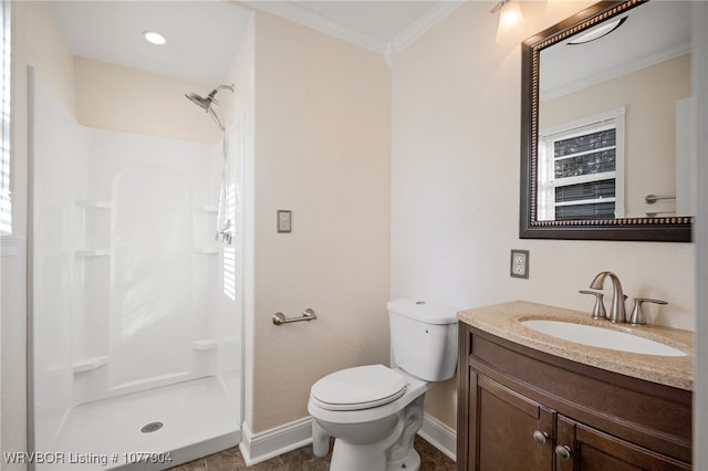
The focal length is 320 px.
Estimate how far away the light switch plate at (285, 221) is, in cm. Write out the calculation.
Opposite edges: (284, 209), (284, 233)
Real size ≈ 13.3 cm
Apparent size = 233 - 209 = 24 px
Depth = focal length · real size / apparent size = 320 · 13.3 / 24 = 177.3 cm
